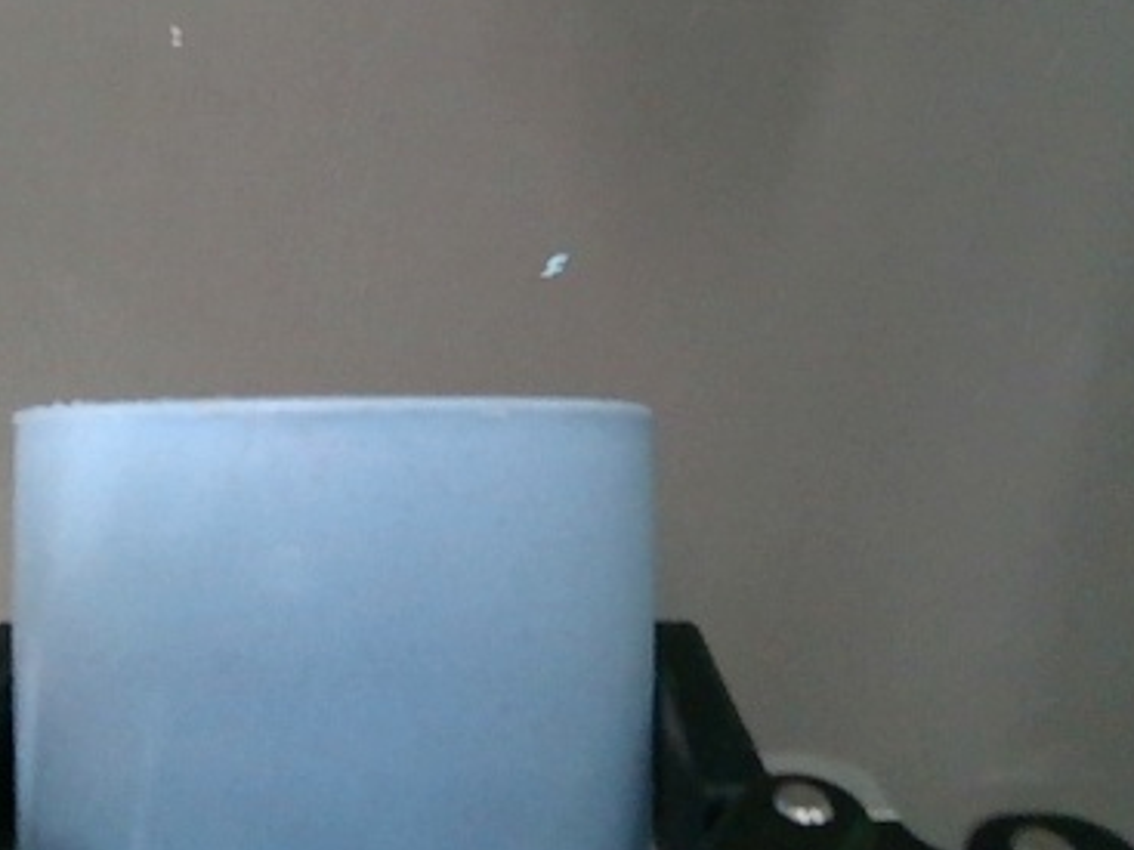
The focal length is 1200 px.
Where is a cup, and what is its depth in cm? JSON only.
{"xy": [335, 641], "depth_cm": 11.3}
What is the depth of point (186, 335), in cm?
41.0
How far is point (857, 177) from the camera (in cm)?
41.9
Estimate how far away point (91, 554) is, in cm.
11.9
